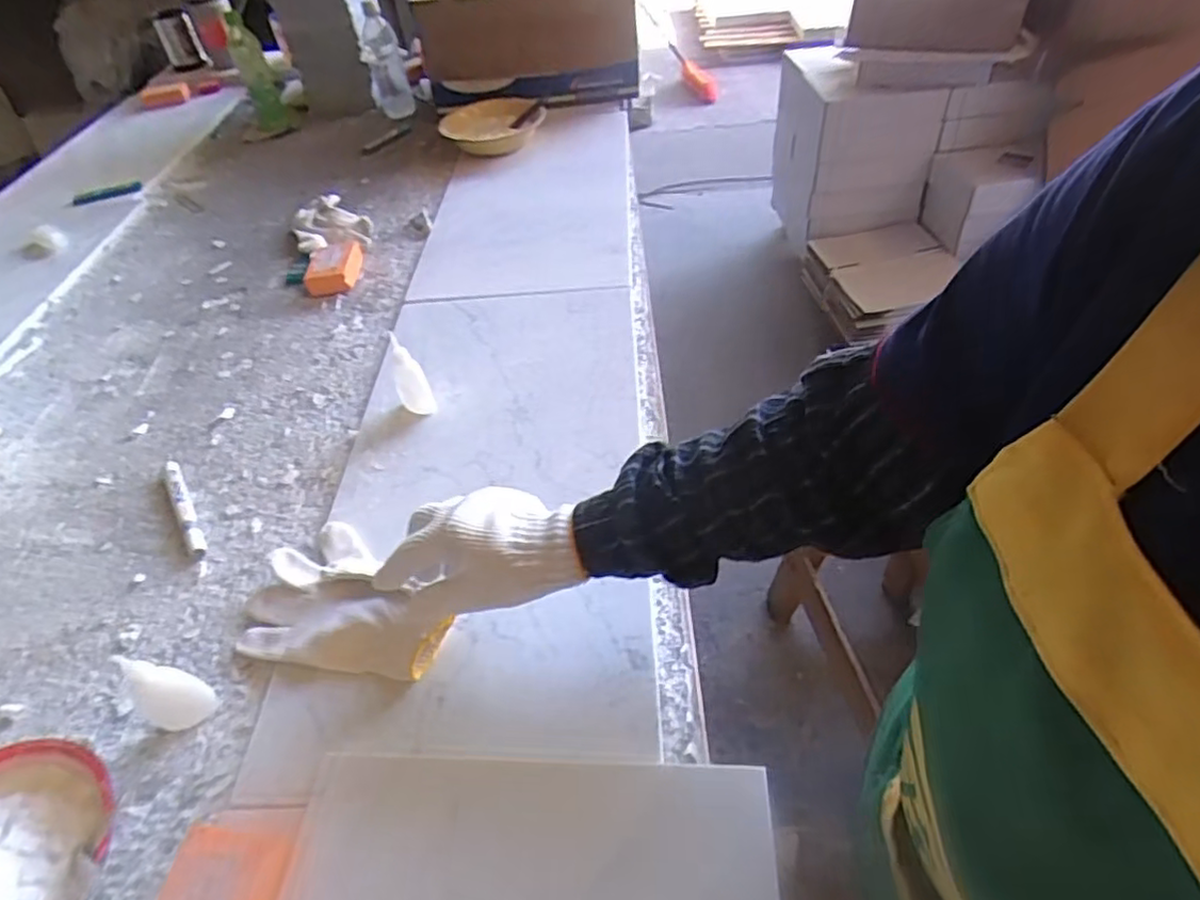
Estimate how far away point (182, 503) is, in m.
0.664
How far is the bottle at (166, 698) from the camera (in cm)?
49.6
